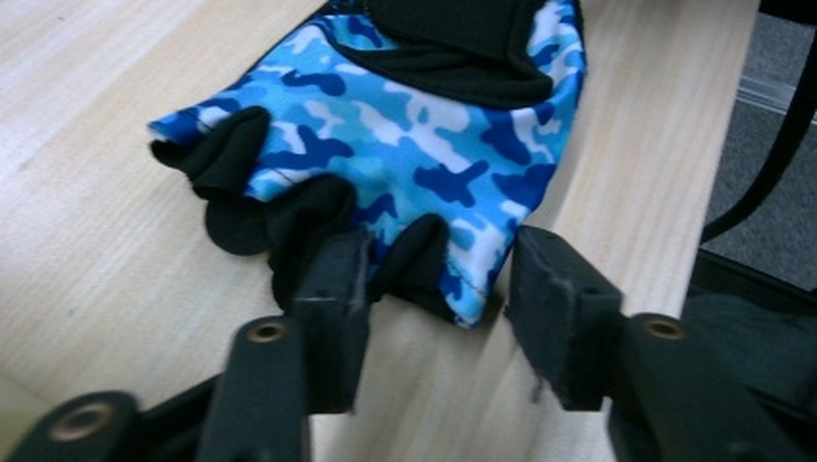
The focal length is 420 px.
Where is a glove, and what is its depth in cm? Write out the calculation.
Location: (390, 128)
Edges: (164, 163), (557, 163)
Apparent size = 557 - 164 = 393 px
Actual size: about 8.9 cm
Depth = focal length * actual size / apparent size = 420 * 8.9 / 393 = 9.5 cm
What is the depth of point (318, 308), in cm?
6.7
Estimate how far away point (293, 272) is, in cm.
9.3
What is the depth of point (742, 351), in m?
0.190
